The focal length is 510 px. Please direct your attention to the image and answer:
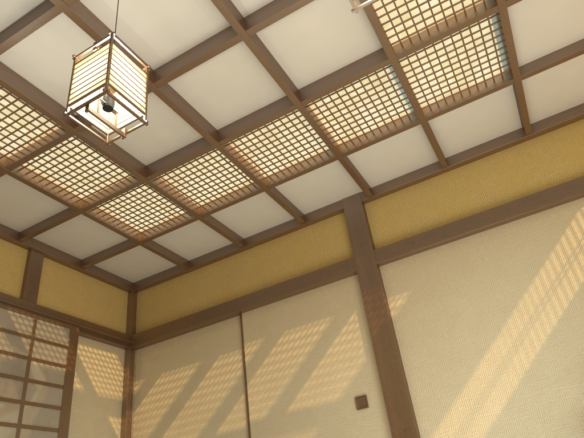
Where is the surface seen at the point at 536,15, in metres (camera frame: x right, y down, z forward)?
(1.62, -1.34, 3.34)

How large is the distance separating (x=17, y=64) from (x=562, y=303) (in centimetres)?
404

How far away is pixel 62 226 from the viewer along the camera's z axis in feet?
15.4

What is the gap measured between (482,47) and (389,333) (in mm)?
2266

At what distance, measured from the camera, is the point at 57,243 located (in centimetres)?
493

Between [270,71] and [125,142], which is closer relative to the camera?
[270,71]

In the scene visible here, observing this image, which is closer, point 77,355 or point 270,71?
point 270,71

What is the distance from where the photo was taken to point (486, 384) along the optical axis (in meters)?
3.66

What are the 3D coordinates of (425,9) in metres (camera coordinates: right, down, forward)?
(0.84, -1.32, 3.19)

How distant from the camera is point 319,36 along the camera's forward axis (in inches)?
130

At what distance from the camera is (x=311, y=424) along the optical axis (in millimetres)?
4175

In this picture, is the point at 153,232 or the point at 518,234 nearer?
the point at 518,234

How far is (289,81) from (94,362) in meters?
3.41

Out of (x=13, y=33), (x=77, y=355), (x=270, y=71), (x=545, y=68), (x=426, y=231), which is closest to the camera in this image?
(x=13, y=33)

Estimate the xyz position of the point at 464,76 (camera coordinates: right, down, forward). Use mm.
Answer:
(1248, -1033, 3657)

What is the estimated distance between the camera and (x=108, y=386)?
5.05m

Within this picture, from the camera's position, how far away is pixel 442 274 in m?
4.17

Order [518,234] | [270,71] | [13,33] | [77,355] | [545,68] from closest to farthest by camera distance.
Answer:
[13,33], [270,71], [545,68], [518,234], [77,355]

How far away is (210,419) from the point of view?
4687mm

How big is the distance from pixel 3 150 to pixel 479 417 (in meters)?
3.99

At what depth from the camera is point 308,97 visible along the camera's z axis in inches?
141

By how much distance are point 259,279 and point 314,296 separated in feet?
2.17

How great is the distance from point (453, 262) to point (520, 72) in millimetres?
1544
